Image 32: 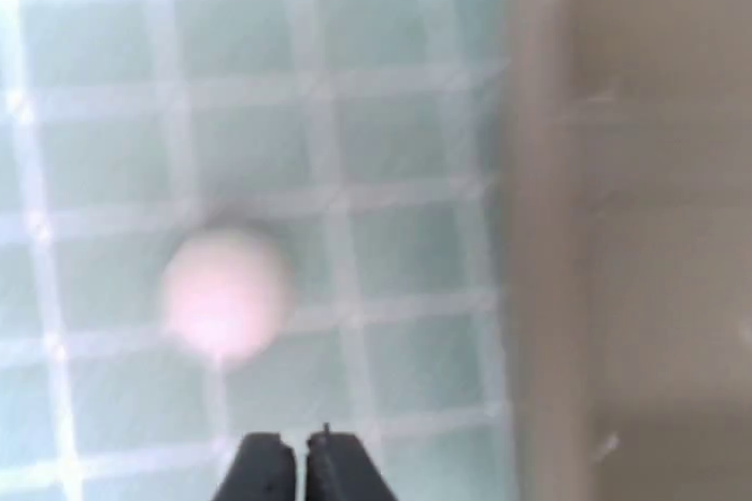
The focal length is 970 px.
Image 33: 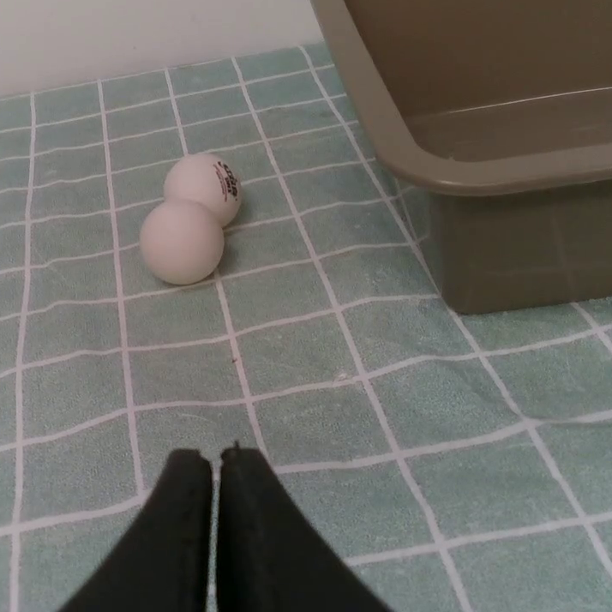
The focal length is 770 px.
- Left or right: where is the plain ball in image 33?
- Left.
